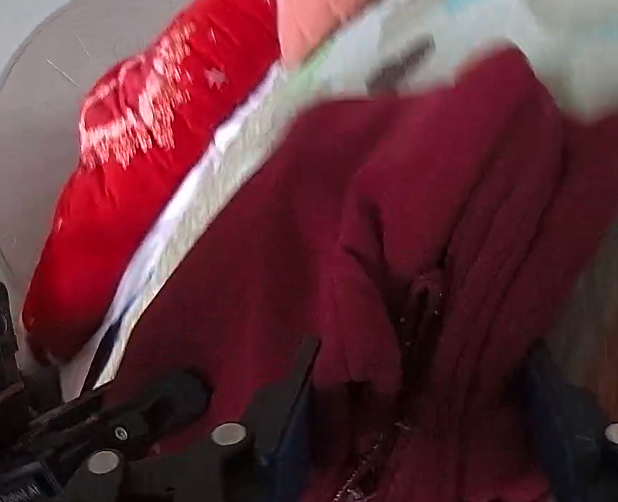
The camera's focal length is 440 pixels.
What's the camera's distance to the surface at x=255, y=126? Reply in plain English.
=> Looks like 593 mm.
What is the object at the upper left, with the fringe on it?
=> A shiny red pillow
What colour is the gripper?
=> The gripper is mostly black.
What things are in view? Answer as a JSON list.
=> ["maroon garment with a zipper", "red pillow with pink fringe", "pink cushion-like item", "pale patterned fabric", "black gripper"]
